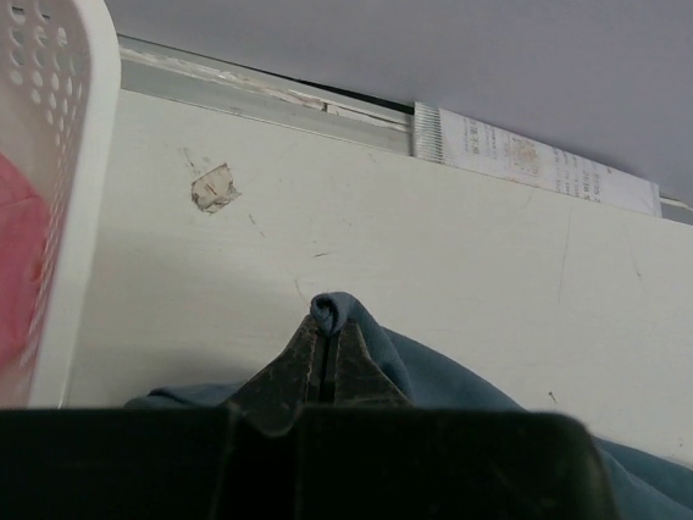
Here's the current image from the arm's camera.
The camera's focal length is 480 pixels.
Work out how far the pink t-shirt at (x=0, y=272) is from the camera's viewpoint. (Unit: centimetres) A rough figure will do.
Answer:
19 centimetres.
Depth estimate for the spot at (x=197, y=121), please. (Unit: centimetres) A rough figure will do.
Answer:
Estimated at 28 centimetres.
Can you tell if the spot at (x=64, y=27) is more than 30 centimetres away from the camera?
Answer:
No.
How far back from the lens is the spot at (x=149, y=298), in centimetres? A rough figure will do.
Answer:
Close to 23 centimetres.
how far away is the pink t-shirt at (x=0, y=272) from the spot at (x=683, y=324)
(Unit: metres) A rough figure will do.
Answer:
Somewhere around 0.52 metres.
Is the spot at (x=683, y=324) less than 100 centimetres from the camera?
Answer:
Yes.
